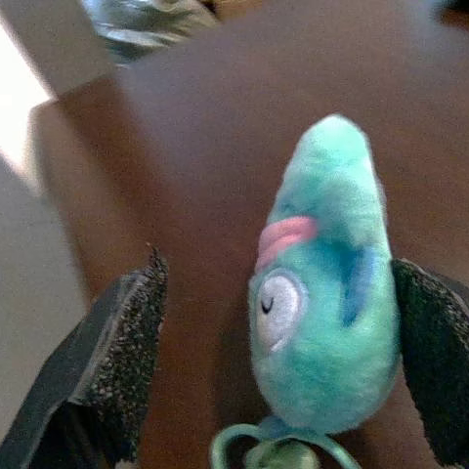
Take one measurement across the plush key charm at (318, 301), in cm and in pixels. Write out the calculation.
Real size ~ 4.2 cm
Edge pixels: (250, 285), (398, 320)
Size in pixels = sqrt((398 - 250)**2 + (320 - 285)**2) = 152 px
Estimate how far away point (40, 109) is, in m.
0.363
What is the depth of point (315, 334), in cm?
9.3
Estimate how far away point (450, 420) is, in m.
0.077
